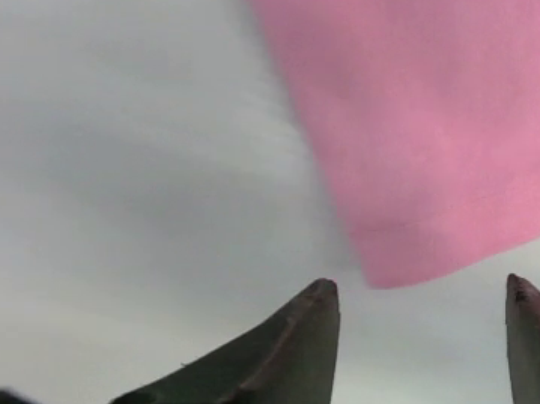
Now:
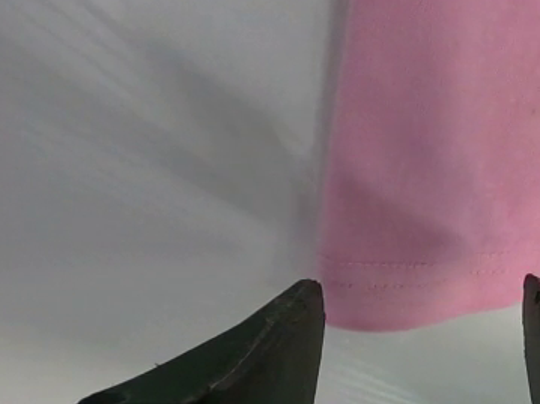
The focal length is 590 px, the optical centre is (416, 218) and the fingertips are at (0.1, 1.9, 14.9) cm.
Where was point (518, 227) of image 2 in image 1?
[500, 168]
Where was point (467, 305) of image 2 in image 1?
[482, 249]
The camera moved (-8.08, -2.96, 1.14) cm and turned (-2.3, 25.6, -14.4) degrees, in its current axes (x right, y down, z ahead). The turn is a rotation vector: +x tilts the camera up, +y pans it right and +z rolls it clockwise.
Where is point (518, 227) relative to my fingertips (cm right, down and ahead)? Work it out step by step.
In image 1: (500, 168)
Lens distortion: small
Corrected for the turn = (500, 168) rotated by (2.3, -25.6, 14.4) degrees = (246, 131)
Parallax in x = 246 - 518 = -272 px
Pixels from centre = 246 - 416 = -170 px
Depth = (focal length × move right - pixels from centre × move ahead) / parallax = (590 × (-8.08) - (-170) × 1.14) / (-272) = (-4767.2 - (-193.8)) / (-272) = -4573.4 / (-272) = 16.8 cm
Right of the camera = (x - centre x) × depth / focal length = (518 - 416) × 16.8 / 590 = 2.9 cm
Down from the camera = (y - centre y) × depth / focal length = (227 - 218) × 16.8 / 590 = 0.3 cm
From the fingertips = (right, down, depth) - fingertips = (2.9, 0.3, 16.8) - (0.1, 1.9, 14.9) = (2.8, -1.6, 1.9) cm
Is that point where the fingertips would close? no
